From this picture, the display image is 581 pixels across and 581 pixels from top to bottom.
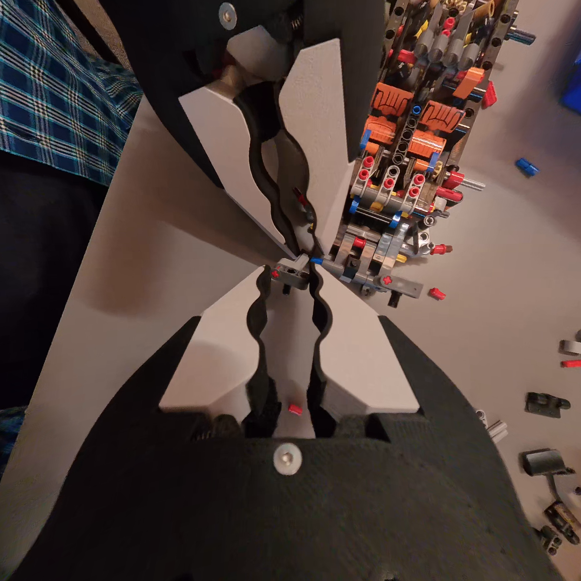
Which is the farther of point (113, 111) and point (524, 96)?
point (113, 111)

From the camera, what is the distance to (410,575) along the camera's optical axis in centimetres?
3.7

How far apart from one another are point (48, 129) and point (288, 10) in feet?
0.596

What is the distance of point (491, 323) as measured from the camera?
182 mm

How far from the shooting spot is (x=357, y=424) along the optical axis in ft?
0.192

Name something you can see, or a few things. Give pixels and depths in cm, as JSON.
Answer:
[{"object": "lego model", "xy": [415, 141], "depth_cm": 15.4}]

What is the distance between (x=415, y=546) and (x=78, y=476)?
0.212 feet

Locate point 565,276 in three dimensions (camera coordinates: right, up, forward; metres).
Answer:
(0.205, 0.011, 0.182)

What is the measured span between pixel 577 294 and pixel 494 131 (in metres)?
0.137

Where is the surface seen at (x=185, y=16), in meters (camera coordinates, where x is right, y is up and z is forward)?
(-0.034, 0.089, 0.079)

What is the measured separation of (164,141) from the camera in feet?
0.604

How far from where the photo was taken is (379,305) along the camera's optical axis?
18.3cm

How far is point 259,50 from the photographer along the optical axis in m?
0.097

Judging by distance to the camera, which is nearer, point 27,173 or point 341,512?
point 341,512

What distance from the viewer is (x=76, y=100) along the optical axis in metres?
0.179

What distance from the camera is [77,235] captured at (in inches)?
7.60

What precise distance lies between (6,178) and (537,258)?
367mm

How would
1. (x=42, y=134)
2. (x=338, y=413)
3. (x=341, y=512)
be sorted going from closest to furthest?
(x=341, y=512)
(x=338, y=413)
(x=42, y=134)
